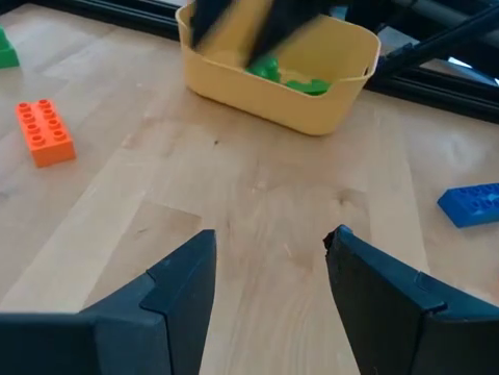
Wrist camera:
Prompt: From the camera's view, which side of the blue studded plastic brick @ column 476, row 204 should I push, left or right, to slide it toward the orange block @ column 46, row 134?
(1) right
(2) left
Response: (1)

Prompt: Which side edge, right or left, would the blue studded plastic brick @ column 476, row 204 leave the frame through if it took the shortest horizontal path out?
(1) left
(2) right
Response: (2)

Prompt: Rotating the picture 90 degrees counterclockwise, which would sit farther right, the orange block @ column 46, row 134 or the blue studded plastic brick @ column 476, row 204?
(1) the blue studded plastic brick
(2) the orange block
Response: (1)

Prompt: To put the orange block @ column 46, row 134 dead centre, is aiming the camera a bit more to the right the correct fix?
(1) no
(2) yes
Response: (1)

